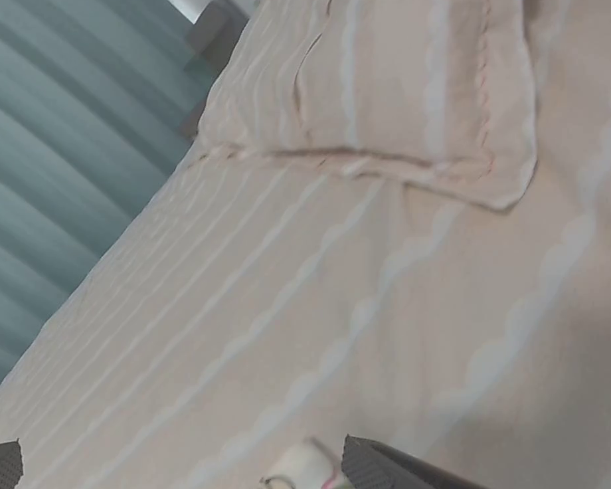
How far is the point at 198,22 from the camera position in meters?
1.034

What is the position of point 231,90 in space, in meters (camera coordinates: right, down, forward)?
(-0.114, -0.271, 0.573)

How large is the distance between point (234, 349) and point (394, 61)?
249mm

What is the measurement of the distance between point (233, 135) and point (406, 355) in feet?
1.508

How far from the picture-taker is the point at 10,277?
954 mm

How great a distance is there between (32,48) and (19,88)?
0.153 m

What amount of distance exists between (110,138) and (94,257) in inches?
17.98

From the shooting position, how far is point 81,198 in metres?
1.054

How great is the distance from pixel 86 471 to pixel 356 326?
0.298 meters

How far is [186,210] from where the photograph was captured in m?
0.577

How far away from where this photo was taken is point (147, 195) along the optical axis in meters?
1.191

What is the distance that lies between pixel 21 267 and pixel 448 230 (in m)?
1.352

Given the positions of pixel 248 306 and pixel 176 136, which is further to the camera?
pixel 176 136

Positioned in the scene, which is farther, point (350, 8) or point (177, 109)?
point (177, 109)

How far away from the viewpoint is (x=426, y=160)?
25.9 centimetres

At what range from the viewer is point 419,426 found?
14.9 cm

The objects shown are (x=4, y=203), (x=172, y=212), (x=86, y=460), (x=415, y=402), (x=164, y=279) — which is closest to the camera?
(x=415, y=402)

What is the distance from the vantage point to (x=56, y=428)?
34.8 centimetres

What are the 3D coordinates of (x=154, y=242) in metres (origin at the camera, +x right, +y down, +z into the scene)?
(-0.281, -0.008, 0.606)

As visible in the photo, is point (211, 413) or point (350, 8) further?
point (350, 8)

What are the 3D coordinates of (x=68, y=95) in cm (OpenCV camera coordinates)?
(-77.9, -55.8, 96.1)

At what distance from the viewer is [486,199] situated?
0.212 metres

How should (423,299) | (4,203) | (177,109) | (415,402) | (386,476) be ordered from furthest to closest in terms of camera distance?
(177,109) > (4,203) > (423,299) > (415,402) > (386,476)
